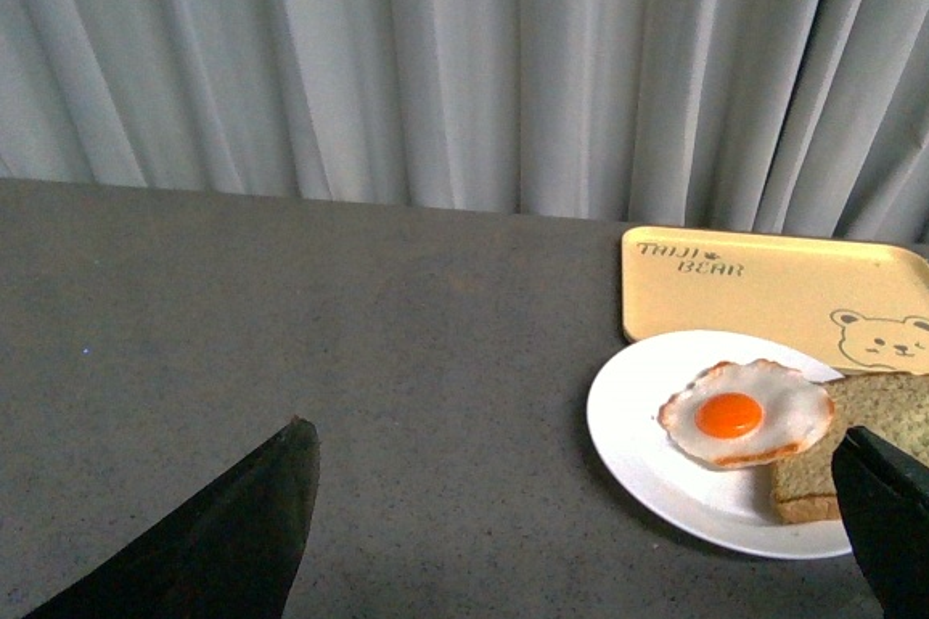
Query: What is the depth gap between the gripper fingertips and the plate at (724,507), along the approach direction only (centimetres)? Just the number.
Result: 20
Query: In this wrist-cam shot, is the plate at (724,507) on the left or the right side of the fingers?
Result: right
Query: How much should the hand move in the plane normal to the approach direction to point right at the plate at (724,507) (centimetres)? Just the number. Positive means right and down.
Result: (12, 23)
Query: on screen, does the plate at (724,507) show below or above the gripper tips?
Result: below
